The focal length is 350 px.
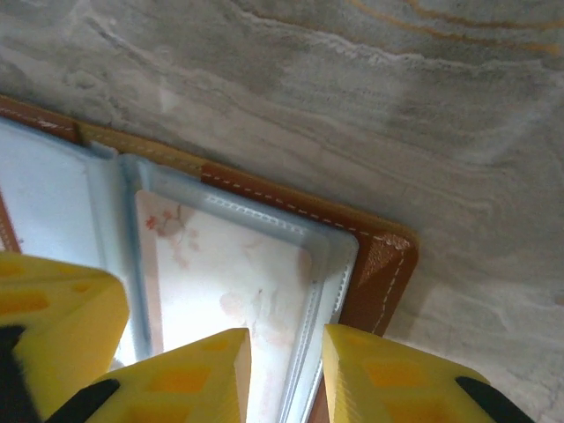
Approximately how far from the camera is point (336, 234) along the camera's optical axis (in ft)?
0.271

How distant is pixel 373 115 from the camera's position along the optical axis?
0.234ft

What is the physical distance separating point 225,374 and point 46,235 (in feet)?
0.352

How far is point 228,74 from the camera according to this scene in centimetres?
8.0

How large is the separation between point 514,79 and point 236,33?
55 millimetres

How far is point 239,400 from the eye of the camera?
0.247ft

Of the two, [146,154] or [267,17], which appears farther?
[146,154]

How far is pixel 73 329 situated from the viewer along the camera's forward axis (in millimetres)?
78

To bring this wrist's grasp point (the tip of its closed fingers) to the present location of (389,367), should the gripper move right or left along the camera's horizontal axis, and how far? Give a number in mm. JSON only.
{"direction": "right", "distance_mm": 21}

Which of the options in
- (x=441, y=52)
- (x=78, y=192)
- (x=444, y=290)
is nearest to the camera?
(x=441, y=52)

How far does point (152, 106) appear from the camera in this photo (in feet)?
0.306

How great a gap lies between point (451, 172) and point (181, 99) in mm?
67

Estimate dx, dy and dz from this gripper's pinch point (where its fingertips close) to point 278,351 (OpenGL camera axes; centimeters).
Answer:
(-0.2, -0.8, -1.4)

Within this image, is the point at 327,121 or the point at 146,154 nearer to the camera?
the point at 327,121

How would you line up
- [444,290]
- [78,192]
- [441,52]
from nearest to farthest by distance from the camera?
[441,52] < [444,290] < [78,192]

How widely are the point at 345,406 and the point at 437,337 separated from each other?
1.54 inches

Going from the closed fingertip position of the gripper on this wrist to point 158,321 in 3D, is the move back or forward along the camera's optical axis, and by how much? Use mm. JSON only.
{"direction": "forward", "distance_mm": 31}

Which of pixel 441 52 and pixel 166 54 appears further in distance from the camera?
pixel 166 54

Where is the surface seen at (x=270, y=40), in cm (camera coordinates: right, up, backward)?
(-0.3, 3.6, -7.3)

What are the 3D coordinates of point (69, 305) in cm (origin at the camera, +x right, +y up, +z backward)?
(-5.1, -2.2, -8.1)

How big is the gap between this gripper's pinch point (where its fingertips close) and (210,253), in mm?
33

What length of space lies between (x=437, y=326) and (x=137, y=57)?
10.4cm

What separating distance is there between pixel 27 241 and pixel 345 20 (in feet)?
0.483

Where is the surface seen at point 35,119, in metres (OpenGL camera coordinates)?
(-0.080, 0.030, -0.110)

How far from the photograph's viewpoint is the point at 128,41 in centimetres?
8.7

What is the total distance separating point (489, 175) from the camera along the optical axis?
2.67 inches

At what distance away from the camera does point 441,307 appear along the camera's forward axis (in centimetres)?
8.6
